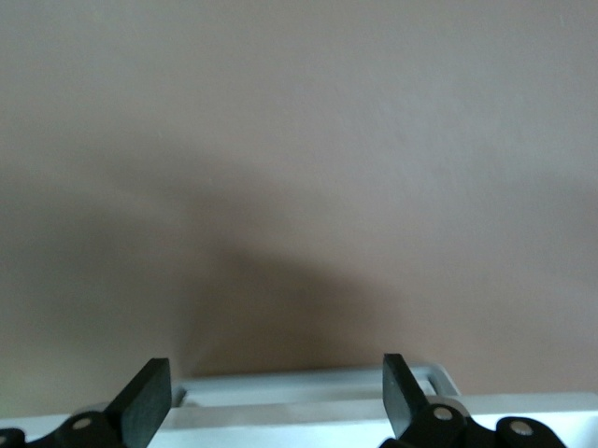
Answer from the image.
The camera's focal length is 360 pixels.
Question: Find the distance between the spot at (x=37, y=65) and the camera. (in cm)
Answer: Depth: 32.2 centimeters.

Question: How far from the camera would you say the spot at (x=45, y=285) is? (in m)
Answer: Roughly 0.370 meters from the viewpoint.

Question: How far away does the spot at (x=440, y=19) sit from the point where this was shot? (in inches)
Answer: 11.8 inches.

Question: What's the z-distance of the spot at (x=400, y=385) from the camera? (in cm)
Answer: Its depth is about 12.2 centimeters.

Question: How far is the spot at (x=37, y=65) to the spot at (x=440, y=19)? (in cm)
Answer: 35.5 centimeters or so.

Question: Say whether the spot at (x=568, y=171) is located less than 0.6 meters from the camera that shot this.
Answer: Yes.

